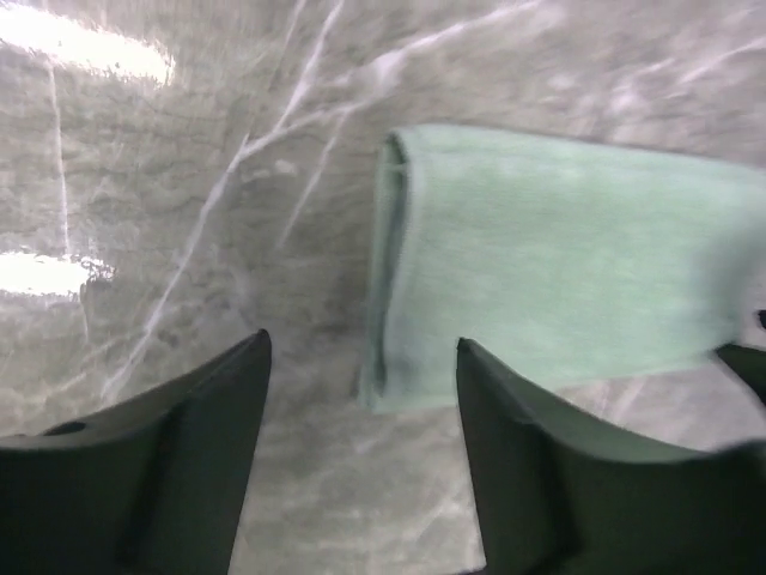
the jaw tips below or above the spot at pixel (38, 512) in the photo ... above
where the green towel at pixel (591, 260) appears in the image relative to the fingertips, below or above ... above
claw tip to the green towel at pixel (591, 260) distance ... 0.164 m
